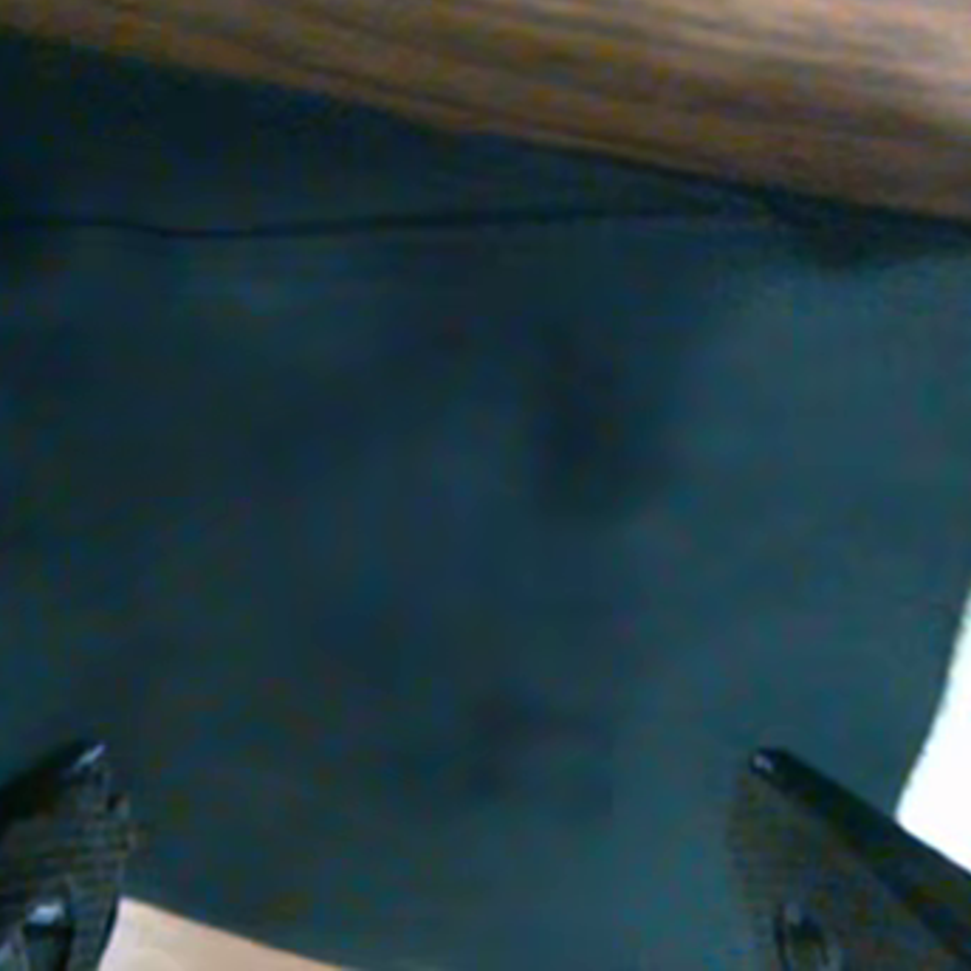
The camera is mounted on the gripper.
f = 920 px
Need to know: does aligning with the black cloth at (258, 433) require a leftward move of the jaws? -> Yes
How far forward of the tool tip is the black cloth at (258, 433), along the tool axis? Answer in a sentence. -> The gripper's remaining advance to be level with the black cloth at (258, 433) is 82 millimetres.
